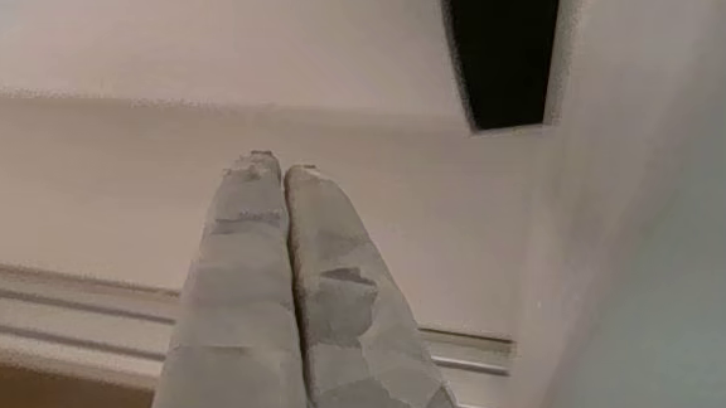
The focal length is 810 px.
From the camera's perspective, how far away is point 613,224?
0.994 feet

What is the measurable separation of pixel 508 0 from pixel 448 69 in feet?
0.14

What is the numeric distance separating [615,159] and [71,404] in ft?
2.65

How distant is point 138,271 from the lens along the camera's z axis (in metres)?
0.88

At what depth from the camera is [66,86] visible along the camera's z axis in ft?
1.40

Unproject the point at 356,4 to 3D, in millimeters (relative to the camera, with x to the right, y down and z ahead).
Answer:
(-6, -102, 422)

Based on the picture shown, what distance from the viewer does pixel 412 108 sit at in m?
0.40

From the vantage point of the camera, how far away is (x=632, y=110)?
24.6cm

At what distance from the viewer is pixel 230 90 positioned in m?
0.41

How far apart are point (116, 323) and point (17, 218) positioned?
7.56 inches

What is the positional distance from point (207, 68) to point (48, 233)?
0.58m

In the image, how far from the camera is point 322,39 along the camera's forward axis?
0.42 metres

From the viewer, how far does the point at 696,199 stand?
0.929 ft

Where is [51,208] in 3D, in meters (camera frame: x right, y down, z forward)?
(-0.377, 0.004, 0.920)

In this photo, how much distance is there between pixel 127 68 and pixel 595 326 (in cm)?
27.5

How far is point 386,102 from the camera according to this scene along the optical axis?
403 millimetres

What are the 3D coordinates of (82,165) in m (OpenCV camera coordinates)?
(-0.342, -0.048, 0.936)
